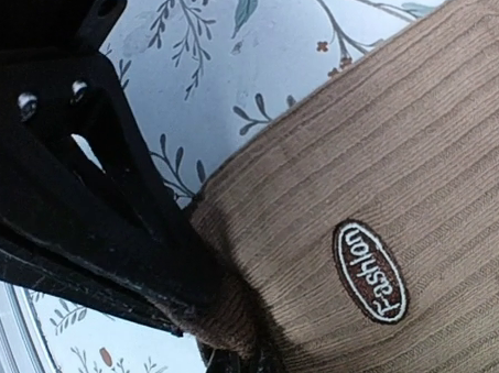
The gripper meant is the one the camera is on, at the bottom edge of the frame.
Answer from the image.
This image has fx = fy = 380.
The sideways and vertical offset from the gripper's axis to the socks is 1.8 in to the right and 2.2 in up.
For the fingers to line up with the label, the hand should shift 1.1 in to the right.
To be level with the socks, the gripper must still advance 0.5 in.
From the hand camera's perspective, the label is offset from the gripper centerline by 1.1 in up.
